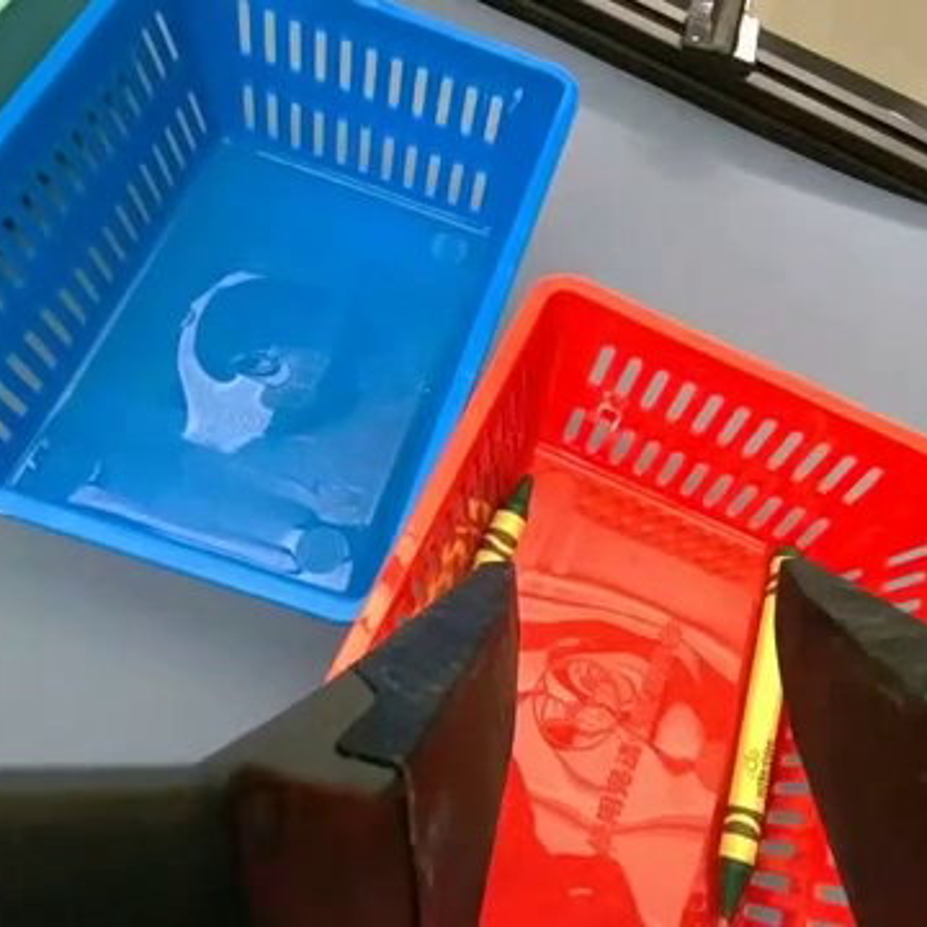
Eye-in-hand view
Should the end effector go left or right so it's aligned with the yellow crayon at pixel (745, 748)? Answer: right
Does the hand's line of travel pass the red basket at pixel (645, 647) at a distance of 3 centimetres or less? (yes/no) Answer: no
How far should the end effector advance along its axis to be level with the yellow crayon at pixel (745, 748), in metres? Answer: 0.072 metres
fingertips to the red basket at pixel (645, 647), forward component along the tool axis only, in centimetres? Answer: 9.1 centimetres
